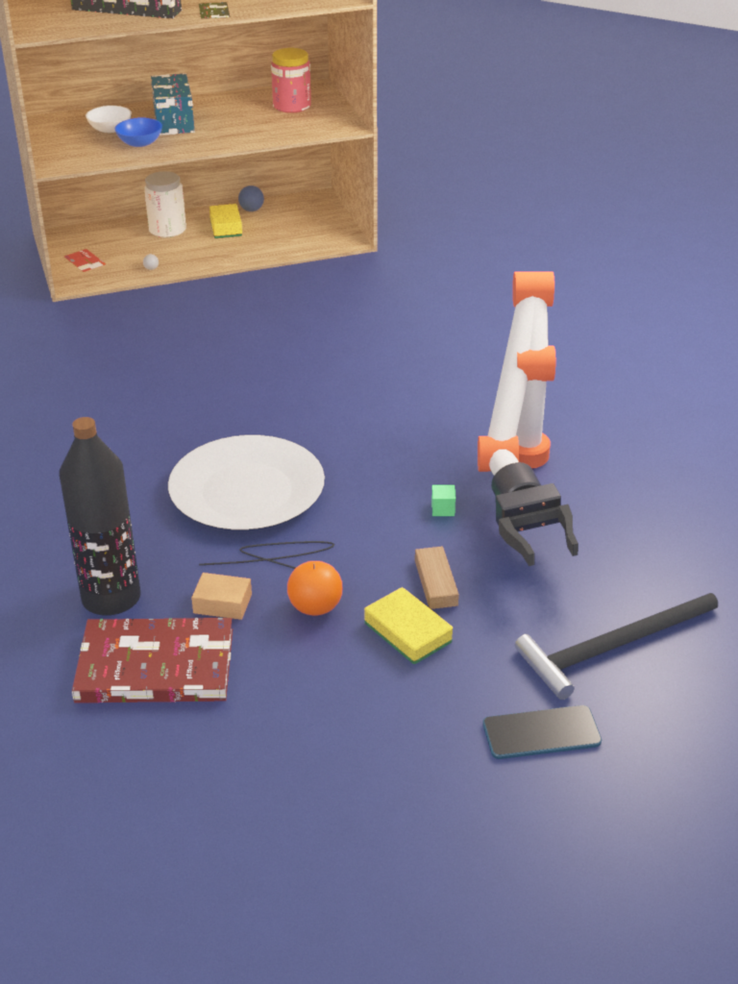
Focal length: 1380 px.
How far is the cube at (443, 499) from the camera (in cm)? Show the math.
Actual size ≈ 4.7 cm
Endpoints: (443, 485), (443, 515)
Size in pixels = 515 - 485 = 30 px
Distance from the camera = focal length · actual size / size in pixels = 1380 · 4.7 / 30 = 216.2 cm
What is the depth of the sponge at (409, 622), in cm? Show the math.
Actual size ≈ 7.8 cm
Endpoints: (391, 645), (424, 605)
Size in pixels = √((424 - 391)² + (645 - 605)²) = 52 px
Distance from the camera = focal length · actual size / size in pixels = 1380 · 7.8 / 52 = 207.0 cm
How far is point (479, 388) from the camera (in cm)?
249.1
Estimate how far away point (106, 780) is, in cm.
177.1
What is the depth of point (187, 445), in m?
2.356
